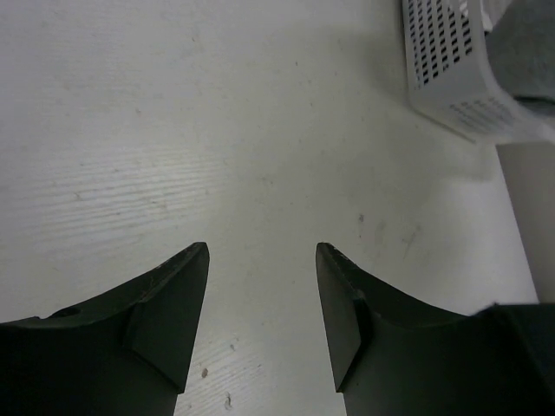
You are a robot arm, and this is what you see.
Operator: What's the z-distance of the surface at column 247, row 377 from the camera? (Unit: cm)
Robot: 23.5
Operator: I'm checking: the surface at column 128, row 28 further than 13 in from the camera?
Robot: Nope.
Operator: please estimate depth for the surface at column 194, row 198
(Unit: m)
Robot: 0.233
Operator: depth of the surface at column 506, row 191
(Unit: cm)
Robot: 54.1
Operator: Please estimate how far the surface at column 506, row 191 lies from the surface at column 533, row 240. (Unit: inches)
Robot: 4.6
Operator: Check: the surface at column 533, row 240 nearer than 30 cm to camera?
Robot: Nope.
